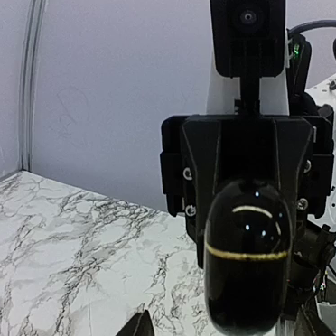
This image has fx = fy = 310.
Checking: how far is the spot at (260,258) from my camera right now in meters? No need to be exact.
~0.06 m.
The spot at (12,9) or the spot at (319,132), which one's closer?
The spot at (319,132).
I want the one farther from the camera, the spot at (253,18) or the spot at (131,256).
The spot at (131,256).
